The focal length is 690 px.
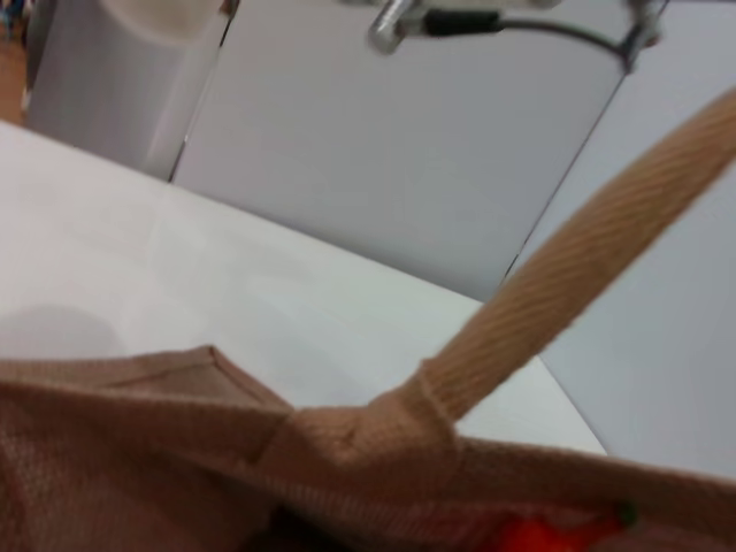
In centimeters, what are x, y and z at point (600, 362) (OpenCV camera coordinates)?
(24.2, 9.2, 75.4)

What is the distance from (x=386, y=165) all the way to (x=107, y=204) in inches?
14.08

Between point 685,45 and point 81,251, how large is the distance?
2.216 ft

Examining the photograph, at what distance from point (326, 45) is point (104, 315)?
45.3 centimetres

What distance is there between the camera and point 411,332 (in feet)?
2.367

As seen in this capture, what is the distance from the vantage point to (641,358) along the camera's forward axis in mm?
699

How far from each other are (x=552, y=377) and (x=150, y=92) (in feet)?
1.908

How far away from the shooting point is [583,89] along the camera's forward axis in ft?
2.925

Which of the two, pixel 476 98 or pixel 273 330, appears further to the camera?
pixel 476 98

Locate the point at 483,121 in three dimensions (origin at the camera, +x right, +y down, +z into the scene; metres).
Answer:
(0.137, -0.199, 0.886)

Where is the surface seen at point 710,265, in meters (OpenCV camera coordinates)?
(0.314, -0.012, 0.660)

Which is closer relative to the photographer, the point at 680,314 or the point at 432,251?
the point at 680,314

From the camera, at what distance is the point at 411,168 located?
0.896 meters

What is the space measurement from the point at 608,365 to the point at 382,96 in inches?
16.03

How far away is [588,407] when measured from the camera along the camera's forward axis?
744mm

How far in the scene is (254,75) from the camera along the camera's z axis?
80.4 cm

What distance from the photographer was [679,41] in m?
0.808

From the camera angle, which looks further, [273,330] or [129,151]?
[129,151]

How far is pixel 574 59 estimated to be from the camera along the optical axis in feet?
2.856

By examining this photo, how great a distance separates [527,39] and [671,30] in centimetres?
16.6

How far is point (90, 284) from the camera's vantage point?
1.683ft
